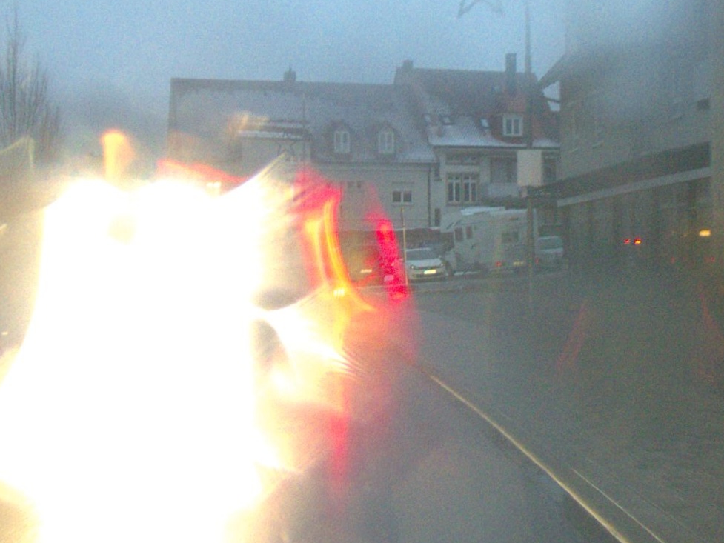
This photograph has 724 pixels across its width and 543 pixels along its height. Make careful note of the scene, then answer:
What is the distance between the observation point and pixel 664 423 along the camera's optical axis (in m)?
10.3

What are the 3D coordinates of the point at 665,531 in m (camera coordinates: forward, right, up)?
(6.55, 1.67, -1.37)

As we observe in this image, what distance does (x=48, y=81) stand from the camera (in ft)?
104

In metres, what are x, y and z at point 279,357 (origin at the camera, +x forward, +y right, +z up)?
(19.14, -1.32, -1.30)

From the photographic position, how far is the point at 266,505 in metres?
7.50

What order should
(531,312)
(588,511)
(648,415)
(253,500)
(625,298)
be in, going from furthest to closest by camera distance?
(625,298) → (531,312) → (648,415) → (253,500) → (588,511)

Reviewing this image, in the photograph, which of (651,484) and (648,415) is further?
(648,415)

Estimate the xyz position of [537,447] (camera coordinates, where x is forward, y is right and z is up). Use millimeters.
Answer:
(9347, 1377, -1319)

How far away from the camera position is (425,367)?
656 inches

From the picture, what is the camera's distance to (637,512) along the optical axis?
7.05 m

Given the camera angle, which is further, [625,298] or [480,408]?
[625,298]

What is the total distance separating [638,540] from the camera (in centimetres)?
651

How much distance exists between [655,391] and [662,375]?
60.5 inches

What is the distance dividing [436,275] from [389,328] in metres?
32.9

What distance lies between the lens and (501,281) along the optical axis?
1776 inches

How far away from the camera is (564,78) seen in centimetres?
3875

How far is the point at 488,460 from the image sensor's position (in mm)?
9050

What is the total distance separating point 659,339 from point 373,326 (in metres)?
4.65

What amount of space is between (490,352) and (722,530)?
1154 cm

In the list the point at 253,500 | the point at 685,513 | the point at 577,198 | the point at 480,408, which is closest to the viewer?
the point at 685,513

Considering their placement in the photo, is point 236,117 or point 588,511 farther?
point 236,117

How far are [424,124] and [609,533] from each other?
71.8 meters

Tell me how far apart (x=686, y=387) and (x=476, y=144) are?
66.2 metres
